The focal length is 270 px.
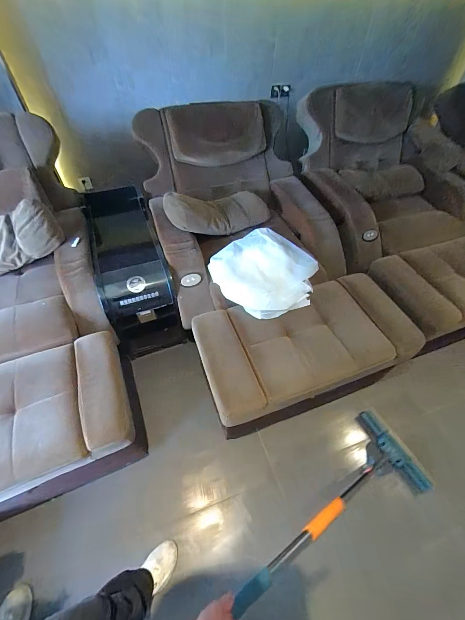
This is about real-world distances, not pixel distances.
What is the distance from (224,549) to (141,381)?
0.912 m

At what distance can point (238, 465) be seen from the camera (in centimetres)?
129.1

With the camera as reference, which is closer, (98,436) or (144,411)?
(98,436)

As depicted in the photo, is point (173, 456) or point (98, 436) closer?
point (98, 436)

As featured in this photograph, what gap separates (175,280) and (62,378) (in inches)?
24.05

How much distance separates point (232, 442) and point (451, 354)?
4.289 feet

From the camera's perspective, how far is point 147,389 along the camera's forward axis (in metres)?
1.620

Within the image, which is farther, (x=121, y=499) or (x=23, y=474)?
(x=121, y=499)

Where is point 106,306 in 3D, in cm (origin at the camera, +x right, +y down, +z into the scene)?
(-57.6, -1.4, 125.4)

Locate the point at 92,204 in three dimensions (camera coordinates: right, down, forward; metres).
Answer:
(-0.824, -0.619, 1.610)

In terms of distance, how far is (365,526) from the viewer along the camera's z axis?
137.9 cm

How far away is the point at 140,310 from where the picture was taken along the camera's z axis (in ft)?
4.257

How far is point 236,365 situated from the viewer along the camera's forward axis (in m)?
1.037

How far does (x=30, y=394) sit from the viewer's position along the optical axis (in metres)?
0.991

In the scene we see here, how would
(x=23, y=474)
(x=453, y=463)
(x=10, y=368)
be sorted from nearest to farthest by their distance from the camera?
(x=23, y=474) < (x=10, y=368) < (x=453, y=463)

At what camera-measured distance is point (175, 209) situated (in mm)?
1372

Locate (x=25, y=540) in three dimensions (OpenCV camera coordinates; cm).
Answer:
(-85.5, 95.3, 112.9)

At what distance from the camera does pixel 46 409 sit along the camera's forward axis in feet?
3.129

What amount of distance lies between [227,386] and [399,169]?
6.084ft

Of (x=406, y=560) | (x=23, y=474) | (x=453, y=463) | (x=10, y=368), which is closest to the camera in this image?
(x=23, y=474)

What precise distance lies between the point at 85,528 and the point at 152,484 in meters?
0.299

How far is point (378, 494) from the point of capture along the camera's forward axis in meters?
1.444

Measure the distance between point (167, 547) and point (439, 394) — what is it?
1.558 m
